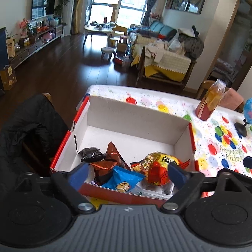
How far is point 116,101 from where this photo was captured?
14.06 inches

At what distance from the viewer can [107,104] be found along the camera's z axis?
14.43 inches

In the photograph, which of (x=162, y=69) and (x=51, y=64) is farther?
(x=51, y=64)

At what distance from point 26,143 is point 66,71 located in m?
1.971

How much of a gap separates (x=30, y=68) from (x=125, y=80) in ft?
5.481

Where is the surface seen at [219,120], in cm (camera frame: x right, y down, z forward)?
(45.6, -3.2, 60.6)

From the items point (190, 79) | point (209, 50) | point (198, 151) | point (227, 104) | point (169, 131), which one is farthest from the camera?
point (190, 79)

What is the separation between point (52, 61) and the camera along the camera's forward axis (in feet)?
7.316

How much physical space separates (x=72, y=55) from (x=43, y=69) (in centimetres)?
78.4

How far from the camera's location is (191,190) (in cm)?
7.0

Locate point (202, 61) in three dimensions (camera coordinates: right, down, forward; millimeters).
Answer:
(1217, -1032, 1912)

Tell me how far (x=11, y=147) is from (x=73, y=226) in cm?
38.9

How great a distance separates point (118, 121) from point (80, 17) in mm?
4805

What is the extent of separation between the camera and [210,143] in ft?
1.573

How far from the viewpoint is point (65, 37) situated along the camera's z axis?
348.8 centimetres

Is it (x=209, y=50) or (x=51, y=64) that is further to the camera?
(x=51, y=64)

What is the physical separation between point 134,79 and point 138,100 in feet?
5.817

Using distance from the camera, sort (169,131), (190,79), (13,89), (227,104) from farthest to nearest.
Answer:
(190,79) > (13,89) > (227,104) > (169,131)

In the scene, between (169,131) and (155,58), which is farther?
(155,58)

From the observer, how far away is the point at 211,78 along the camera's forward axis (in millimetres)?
2967

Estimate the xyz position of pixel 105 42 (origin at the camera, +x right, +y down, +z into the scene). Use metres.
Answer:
(-0.557, -2.194, 3.346)

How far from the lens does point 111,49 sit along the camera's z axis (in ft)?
8.515

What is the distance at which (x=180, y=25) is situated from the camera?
2338 mm
